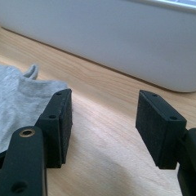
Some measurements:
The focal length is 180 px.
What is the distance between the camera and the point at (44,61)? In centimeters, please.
Approx. 20.1 centimeters.
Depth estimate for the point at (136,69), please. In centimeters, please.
Approx. 16.9 centimeters.
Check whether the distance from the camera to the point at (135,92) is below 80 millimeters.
No.
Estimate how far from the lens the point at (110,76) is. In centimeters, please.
Approx. 18.5 centimeters.
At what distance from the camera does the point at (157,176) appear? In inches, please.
Approx. 4.7 inches.
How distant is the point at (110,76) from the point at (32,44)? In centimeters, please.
Approx. 11.5 centimeters.
